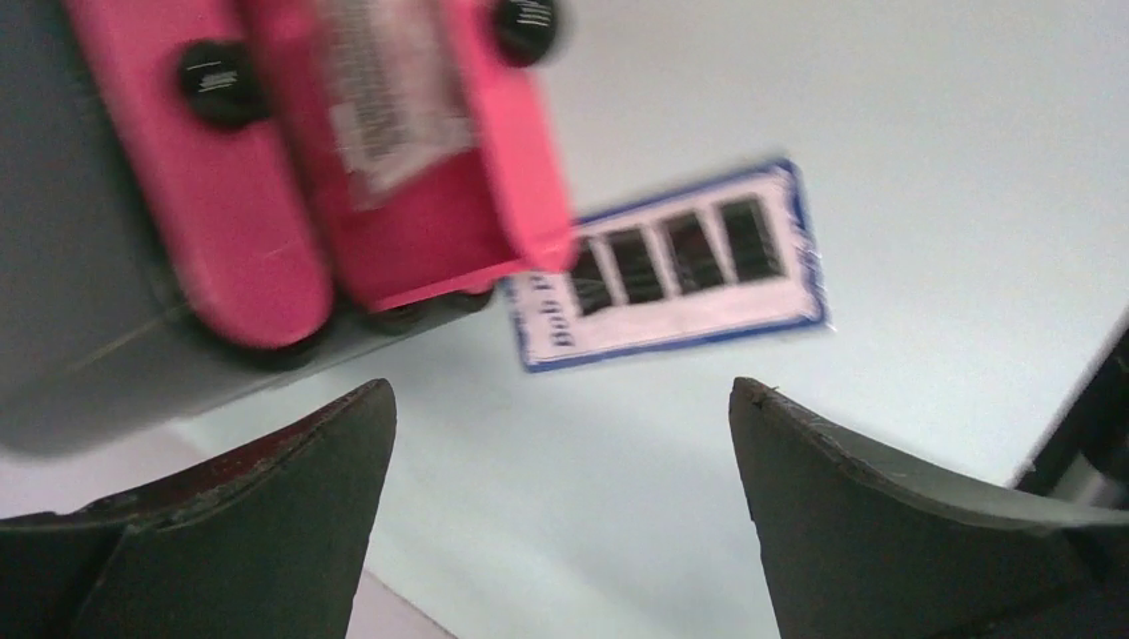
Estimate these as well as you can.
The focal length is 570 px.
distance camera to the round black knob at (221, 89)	19 cm
